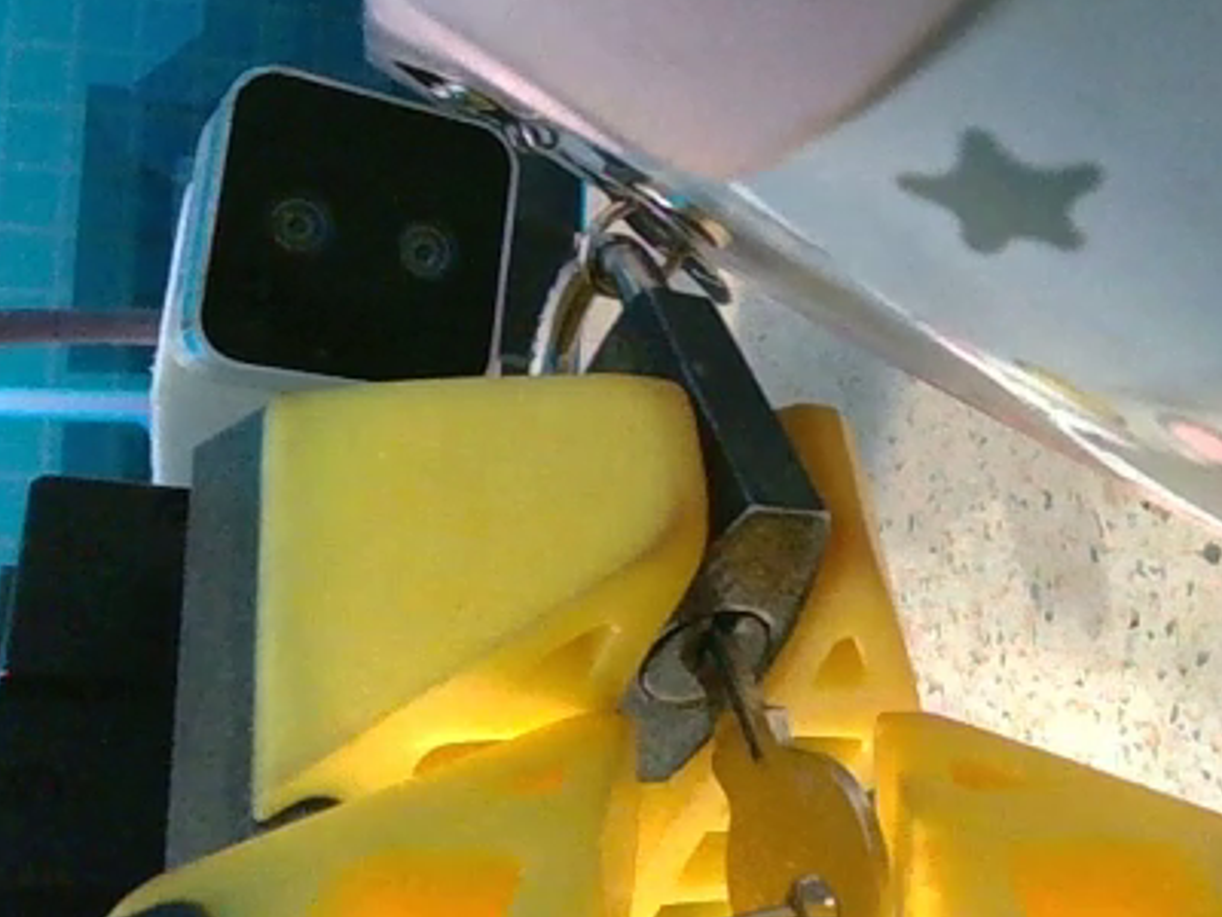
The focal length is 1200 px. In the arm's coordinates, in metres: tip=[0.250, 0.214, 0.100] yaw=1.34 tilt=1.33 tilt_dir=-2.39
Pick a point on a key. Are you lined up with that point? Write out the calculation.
Key: at (795, 820)
Going straight down, the gripper lands at: (752, 772)
Error right in the picture ≈ 0.006 m
Error up in the picture ≈ -0.002 m
Picture right, in the arm's axes = (cos(yaw), sin(yaw)) = (cos(1.34), sin(1.34)) = (0.229, 0.973)
Picture up, in the arm's axes = (-sin(yaw), cos(yaw)) = (-0.973, 0.229)
Move = error right · picture right + error up · picture up = 0.006 · (0.229, 0.973) + (-0.002) · (-0.973, 0.229) = (0.003, 0.005) m
Goal = tip + move = (0.250, 0.214) + (0.003, 0.005) = (0.253, 0.219) m
Distance to move = √(0.003² + 0.005²) = 0.006 m
Lined up (within 0.02 m)? 0.006 < 0.02, so yes
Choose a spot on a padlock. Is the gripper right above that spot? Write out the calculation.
Padlock: at (743, 453)
Going straight down, the gripper lands at: (752, 772)
Error right in the picture ≈ 0.007 m
Error up in the picture ≈ 0.025 m
Picture right, in the arm's axes = (cos(yaw), sin(yaw)) = (cos(1.34), sin(1.34)) = (0.229, 0.973)
Picture up, in the arm's axes = (-sin(yaw), cos(yaw)) = (-0.973, 0.229)
Move = error right · picture right + error up · picture up = 0.007 · (0.229, 0.973) + 0.025 · (-0.973, 0.229) = (-0.023, 0.013) m
Goal = tip + move = (0.250, 0.214) + (-0.023, 0.013) = (0.227, 0.227) m
Distance to move = √((-0.023)² + 0.013²) = 0.026 m
Lined up (within 0.02 m)? 0.026 ≥ 0.02, so no
